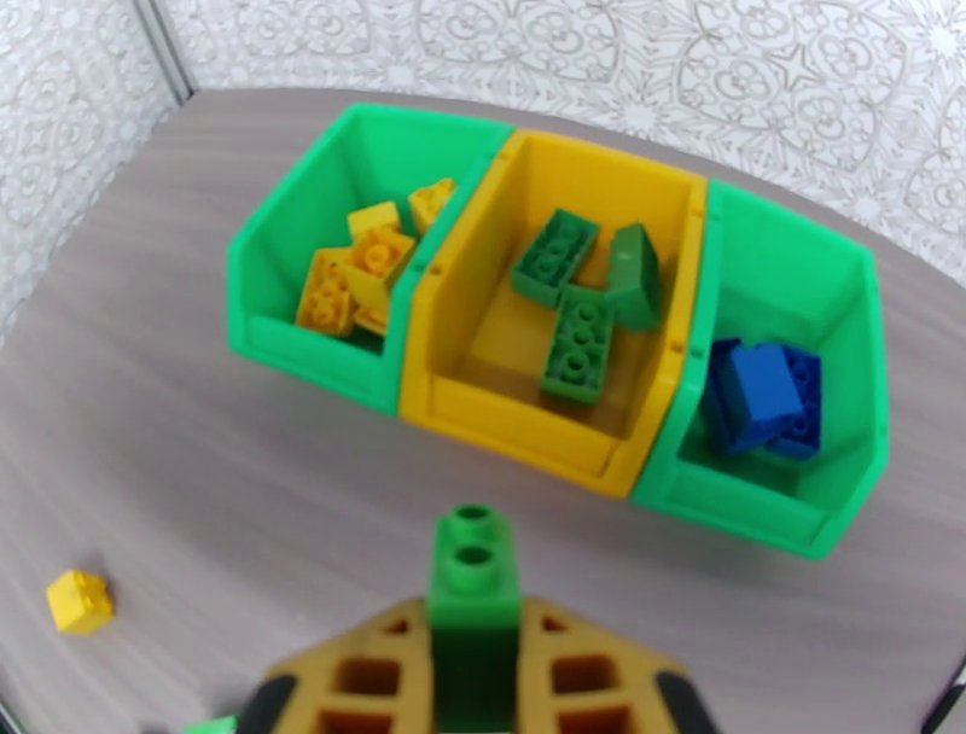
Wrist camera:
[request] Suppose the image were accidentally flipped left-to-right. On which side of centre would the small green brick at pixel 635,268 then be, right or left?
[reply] left
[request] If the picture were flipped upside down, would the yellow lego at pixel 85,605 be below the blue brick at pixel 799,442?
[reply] no
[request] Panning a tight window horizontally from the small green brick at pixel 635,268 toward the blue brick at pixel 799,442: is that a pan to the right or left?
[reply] right
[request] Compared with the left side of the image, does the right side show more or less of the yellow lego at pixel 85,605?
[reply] less
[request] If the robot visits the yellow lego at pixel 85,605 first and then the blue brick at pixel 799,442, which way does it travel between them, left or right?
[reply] right
